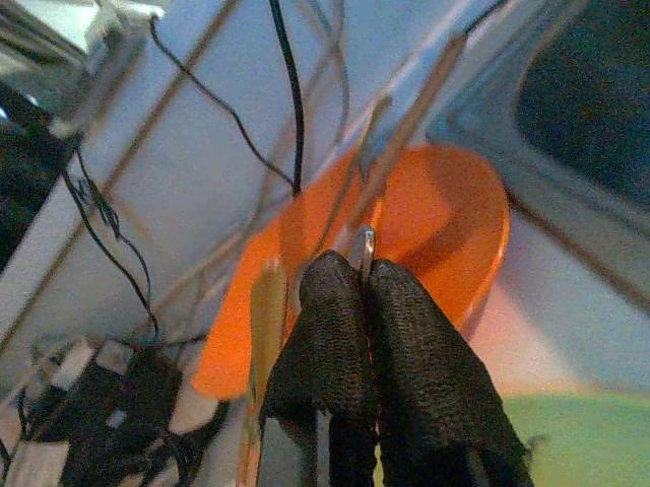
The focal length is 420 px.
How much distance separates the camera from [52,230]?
429 millimetres

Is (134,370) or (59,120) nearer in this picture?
(59,120)

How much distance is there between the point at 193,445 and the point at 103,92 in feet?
1.038

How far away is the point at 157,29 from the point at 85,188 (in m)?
0.166

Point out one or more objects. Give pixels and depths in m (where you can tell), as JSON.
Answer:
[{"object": "orange bowl", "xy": [426, 218]}, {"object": "utensil", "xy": [364, 245], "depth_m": 0.100}]

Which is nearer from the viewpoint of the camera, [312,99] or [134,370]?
[312,99]

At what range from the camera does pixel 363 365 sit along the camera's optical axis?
6.5 cm

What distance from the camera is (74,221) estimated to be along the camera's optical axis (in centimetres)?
42.8

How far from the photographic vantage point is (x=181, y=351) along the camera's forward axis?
516 millimetres

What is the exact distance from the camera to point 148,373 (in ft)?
1.575

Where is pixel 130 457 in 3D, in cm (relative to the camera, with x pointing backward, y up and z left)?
(-37.0, -19.2, 17.8)

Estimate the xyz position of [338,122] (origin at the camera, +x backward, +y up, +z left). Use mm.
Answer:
(-416, 123, -11)

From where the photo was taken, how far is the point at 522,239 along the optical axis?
21.2 cm

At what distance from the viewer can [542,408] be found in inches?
5.68

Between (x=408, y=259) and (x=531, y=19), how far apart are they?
0.236 m

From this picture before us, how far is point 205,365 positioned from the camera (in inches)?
11.62

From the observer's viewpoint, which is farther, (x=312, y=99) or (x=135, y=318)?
(x=135, y=318)

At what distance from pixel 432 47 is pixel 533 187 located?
0.225 meters
